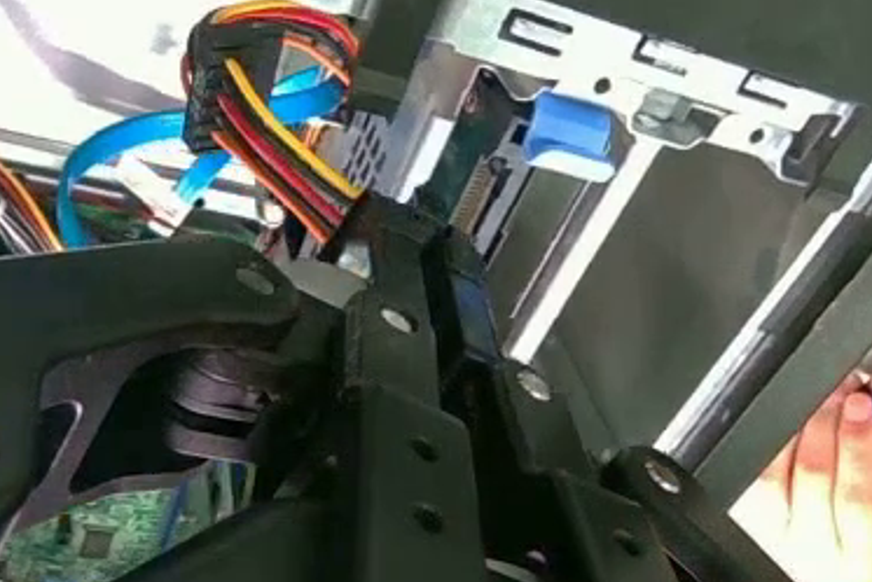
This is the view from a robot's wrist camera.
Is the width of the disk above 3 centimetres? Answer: no
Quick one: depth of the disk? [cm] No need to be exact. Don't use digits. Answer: seventeen centimetres
